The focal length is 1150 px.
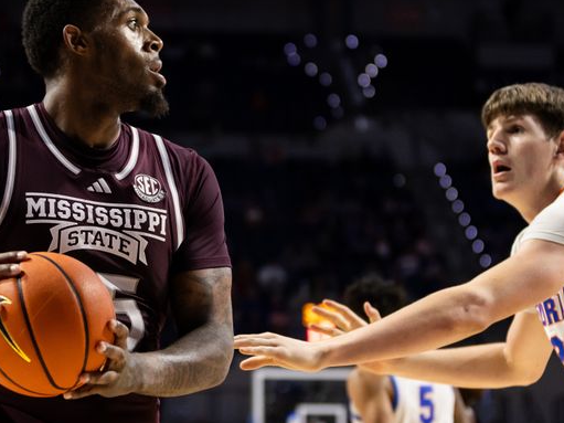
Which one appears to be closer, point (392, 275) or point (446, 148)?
point (392, 275)

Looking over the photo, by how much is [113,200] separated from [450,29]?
74.4ft

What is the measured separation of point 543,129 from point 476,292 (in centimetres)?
74

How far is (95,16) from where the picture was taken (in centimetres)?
333

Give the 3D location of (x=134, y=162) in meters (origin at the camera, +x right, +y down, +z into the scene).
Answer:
(-0.43, -0.14, 3.35)

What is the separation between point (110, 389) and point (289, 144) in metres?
19.1

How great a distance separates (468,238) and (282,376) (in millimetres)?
7971

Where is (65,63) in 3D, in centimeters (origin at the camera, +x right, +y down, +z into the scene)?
(-64, -43, 338)

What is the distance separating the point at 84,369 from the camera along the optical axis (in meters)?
2.68

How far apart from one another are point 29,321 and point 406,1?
76.5 ft

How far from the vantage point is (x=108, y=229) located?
3139 millimetres

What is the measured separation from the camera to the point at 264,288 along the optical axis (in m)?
17.3

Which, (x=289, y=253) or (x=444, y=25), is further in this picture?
(x=444, y=25)

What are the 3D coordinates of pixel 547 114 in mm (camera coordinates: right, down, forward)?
(852, -311, 3717)

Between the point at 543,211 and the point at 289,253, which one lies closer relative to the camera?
the point at 543,211

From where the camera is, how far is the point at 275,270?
709 inches

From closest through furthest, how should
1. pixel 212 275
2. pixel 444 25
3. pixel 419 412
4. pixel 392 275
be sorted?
pixel 212 275 → pixel 419 412 → pixel 392 275 → pixel 444 25

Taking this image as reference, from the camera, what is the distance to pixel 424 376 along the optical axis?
4061 mm

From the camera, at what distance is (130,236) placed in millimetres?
3169

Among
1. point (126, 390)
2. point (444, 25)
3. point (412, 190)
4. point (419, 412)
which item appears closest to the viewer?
point (126, 390)

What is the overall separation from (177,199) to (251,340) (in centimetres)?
46

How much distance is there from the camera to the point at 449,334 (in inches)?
127

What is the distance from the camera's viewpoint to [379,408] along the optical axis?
597cm
